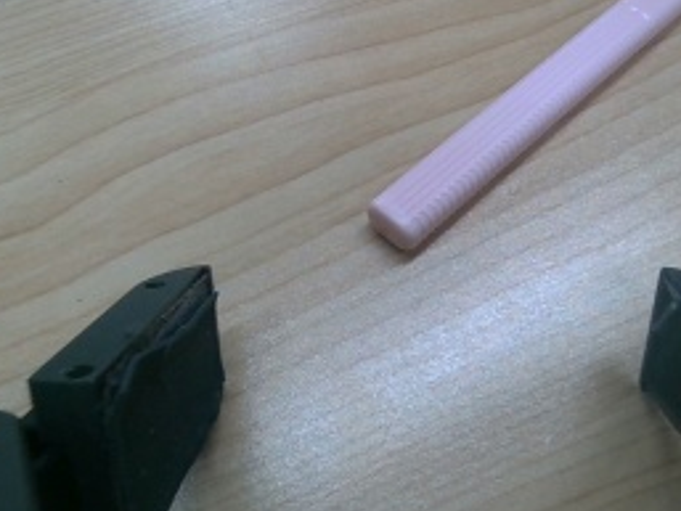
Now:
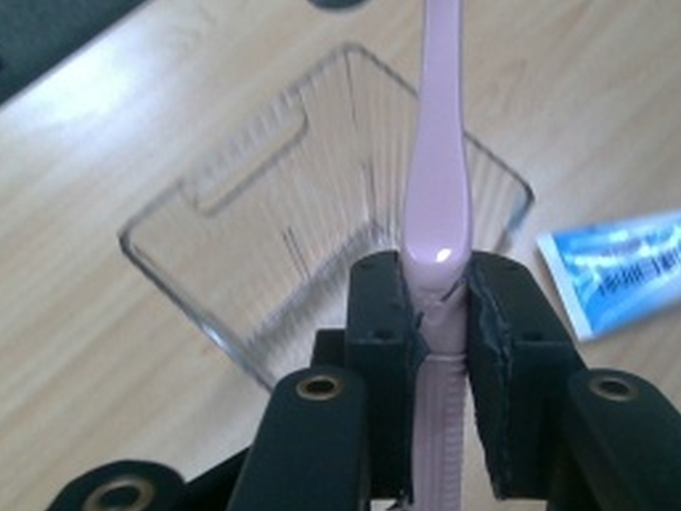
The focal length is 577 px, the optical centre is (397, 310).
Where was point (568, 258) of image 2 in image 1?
out of view
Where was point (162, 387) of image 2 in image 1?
out of view
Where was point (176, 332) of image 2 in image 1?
out of view
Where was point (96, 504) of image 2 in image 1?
on the gripper
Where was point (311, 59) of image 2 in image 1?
out of view
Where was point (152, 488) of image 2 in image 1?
on the gripper
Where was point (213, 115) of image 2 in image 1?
out of view
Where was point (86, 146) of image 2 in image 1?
out of view
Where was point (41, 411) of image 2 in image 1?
out of view
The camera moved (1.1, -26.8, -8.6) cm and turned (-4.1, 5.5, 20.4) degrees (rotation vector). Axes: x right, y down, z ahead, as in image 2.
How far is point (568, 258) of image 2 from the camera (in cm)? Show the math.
Match in image 1: out of view, so can't triangulate
Depth ~ 28.9 cm
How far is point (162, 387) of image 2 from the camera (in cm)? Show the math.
Match in image 1: out of view, so can't triangulate
Depth ~ 28.3 cm
